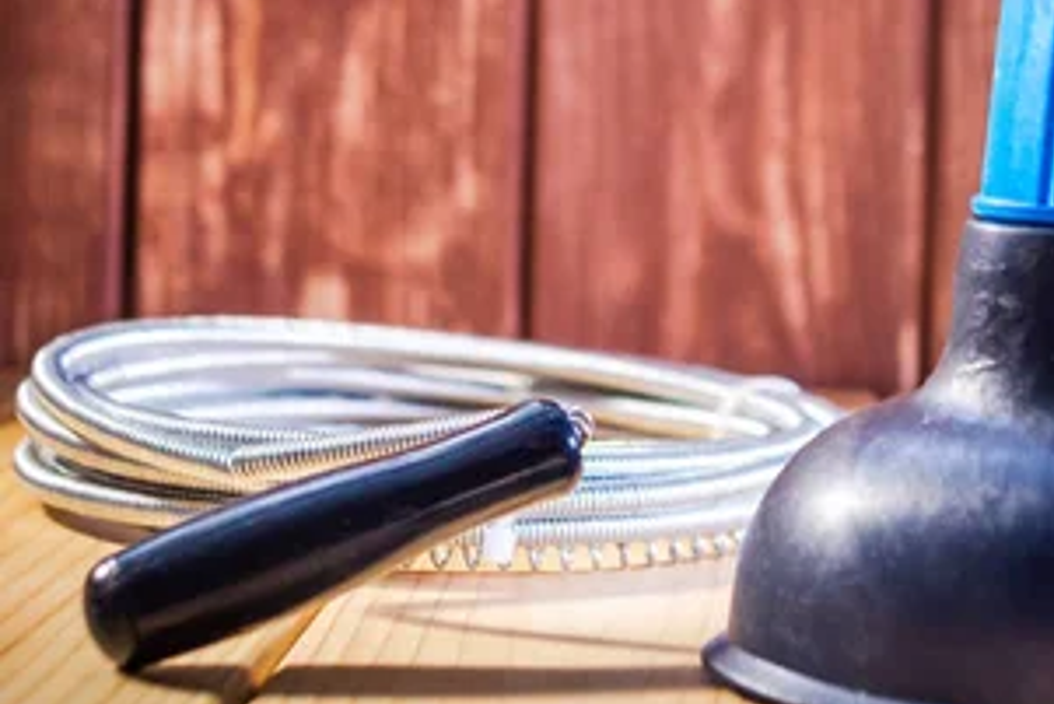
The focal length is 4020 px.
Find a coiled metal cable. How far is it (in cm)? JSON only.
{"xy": [400, 397], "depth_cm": 101.7}
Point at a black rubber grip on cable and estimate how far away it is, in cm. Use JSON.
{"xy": [323, 534], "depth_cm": 74.8}
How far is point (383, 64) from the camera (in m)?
1.120
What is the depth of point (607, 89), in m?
1.117
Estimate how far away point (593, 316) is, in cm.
111.9
